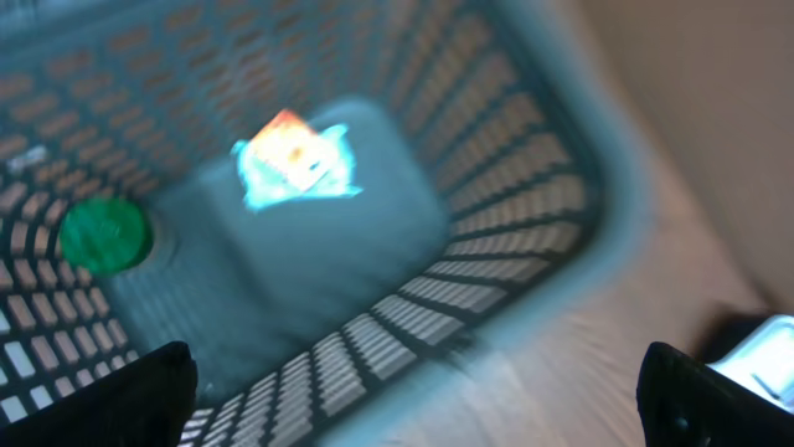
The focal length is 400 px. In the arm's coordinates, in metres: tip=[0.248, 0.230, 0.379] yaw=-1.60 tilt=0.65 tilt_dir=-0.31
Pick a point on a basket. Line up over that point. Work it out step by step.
Basket: at (326, 298)
Where the gripper would land: (328, 307)
Error right in the image ≈ -0.002 m
Error up in the image ≈ 0.010 m
Image right, in the arm's axes = (cos(yaw), sin(yaw)) = (cos(-1.60), sin(-1.60)) = (-0.029, -1.000)
Image up, in the arm's axes = (-sin(yaw), cos(yaw)) = (1.000, -0.029)
Move = error right · image right + error up · image up = -0.002 · (-0.029, -1.000) + 0.010 · (1.000, -0.029) = (0.010, 0.002) m
Goal = tip + move = (0.248, 0.230) + (0.010, 0.002) = (0.258, 0.232) m
Length of the move = √(0.010² + 0.002²) = 0.010 m
Lined up to begin with (within 0.02 m)? 0.010 < 0.02, so yes
